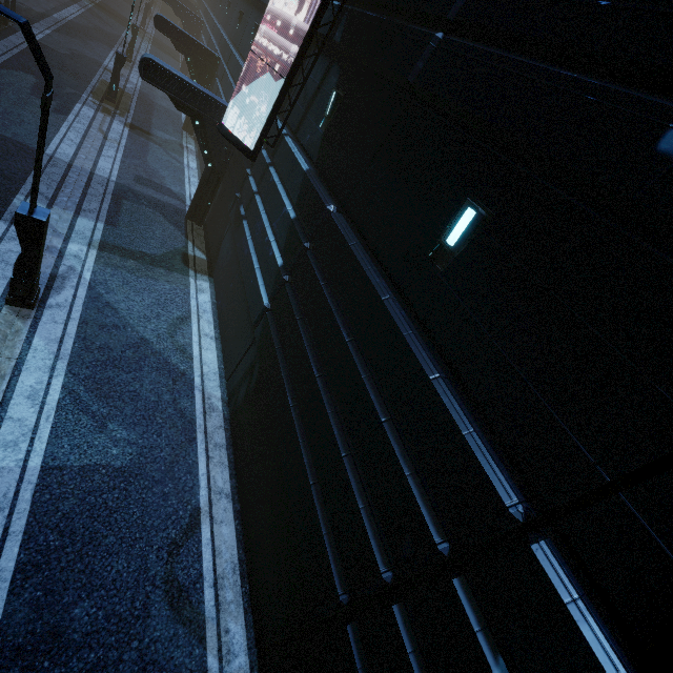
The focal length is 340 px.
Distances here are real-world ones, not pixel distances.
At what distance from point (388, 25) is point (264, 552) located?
34.2ft

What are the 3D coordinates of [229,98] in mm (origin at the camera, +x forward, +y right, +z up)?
(16219, -5144, 11480)

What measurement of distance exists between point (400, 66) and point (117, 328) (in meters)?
8.90

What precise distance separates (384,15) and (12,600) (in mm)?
11958

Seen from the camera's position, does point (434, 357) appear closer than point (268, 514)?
Yes

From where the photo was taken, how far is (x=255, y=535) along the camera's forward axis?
22.6 ft

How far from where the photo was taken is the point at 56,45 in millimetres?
20109

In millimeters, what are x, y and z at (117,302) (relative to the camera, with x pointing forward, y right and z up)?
(9633, -6276, 978)

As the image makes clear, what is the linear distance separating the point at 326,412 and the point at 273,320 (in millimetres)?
3177

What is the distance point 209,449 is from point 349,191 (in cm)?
671

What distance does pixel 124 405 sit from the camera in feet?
25.4

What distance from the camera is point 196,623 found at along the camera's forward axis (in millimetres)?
5855

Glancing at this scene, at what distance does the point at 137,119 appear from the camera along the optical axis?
19453 millimetres

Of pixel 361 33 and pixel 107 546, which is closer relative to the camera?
pixel 107 546

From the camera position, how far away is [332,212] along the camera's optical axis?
265 inches

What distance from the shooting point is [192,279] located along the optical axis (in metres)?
12.3

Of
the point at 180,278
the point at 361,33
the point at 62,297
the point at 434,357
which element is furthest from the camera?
the point at 180,278

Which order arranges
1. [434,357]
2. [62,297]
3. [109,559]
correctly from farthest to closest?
1. [62,297]
2. [109,559]
3. [434,357]

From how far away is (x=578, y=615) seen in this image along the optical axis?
2.63 m

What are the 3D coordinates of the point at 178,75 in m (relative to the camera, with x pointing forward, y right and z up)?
(11.29, -5.31, 8.77)

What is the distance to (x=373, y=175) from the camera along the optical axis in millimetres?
6211

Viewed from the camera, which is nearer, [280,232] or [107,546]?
[107,546]

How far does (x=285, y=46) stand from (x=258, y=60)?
3.77 m
